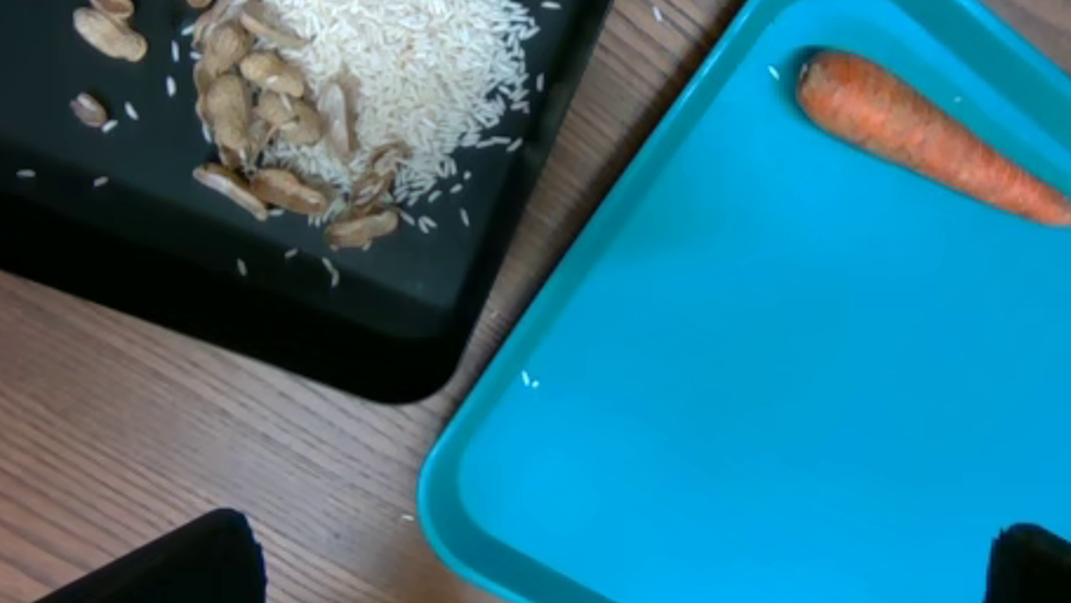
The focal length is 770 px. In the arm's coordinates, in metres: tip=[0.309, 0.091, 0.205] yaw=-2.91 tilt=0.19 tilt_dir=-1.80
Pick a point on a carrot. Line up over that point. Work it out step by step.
Carrot: at (855, 100)
Spot straight below the gripper: (579, 214)
Gap right in the image ~ 0.096 m
Gap up in the image ~ 0.046 m
Image right, in the arm's axes = (cos(yaw), sin(yaw)) = (cos(-2.91), sin(-2.91)) = (-0.973, -0.230)
Image up, in the arm's axes = (-sin(yaw), cos(yaw)) = (0.230, -0.973)
Move = gap right * image right + gap up * image up = 0.096 * (-0.973, -0.230) + 0.046 * (0.230, -0.973) = (-0.083, -0.067) m
New position = tip + move = (0.309, 0.091) + (-0.083, -0.067) = (0.226, 0.024) m
Distance to move = sqrt((-0.083)**2 + (-0.067)**2) = 0.107 m
Lined up to begin with (within 0.02 m)? 0.107 >= 0.02, so no
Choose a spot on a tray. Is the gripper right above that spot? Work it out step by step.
Tray: at (829, 373)
Spot straight below the gripper: (579, 214)
Gap right in the image ~ 0.106 m
Gap up in the image ~ -0.069 m
Image right, in the arm's axes = (cos(yaw), sin(yaw)) = (cos(-2.91), sin(-2.91)) = (-0.973, -0.230)
Image up, in the arm's axes = (-sin(yaw), cos(yaw)) = (0.230, -0.973)
Move = gap right * image right + gap up * image up = 0.106 * (-0.973, -0.230) + (-0.069) * (0.230, -0.973) = (-0.119, 0.043) m
New position = tip + move = (0.309, 0.091) + (-0.119, 0.043) = (0.190, 0.134) m
Distance to move = sqrt((-0.119)**2 + 0.043**2) = 0.127 m
Lined up (within 0.02 m)? 0.127 >= 0.02, so no
